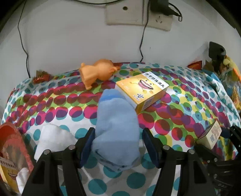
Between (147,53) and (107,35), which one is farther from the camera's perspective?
(147,53)

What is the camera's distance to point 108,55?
0.722 feet

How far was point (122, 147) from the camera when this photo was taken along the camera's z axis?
80 millimetres

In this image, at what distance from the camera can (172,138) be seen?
119 mm

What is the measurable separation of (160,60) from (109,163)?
11.51 inches

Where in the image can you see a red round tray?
(13,143)

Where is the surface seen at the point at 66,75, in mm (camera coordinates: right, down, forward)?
(-146, -79, 218)

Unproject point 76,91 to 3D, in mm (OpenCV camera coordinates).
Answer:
(-90, -27, 180)

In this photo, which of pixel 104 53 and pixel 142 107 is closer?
pixel 142 107

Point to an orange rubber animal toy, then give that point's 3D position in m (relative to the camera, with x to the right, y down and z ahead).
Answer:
[98,72], at (-0.039, -0.059, 0.164)

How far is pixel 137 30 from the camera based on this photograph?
17.0 centimetres

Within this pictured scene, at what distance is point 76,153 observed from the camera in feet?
0.222

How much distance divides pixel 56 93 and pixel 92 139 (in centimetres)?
15.0

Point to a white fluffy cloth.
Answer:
(52, 140)

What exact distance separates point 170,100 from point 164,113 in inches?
1.50

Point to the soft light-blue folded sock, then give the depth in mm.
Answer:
[116,133], 86 mm

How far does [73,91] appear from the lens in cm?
17.9

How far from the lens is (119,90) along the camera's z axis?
13.6cm

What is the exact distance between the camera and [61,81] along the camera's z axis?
204 millimetres

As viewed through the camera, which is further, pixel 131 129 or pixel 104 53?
pixel 104 53

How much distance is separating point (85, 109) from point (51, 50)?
0.647 feet
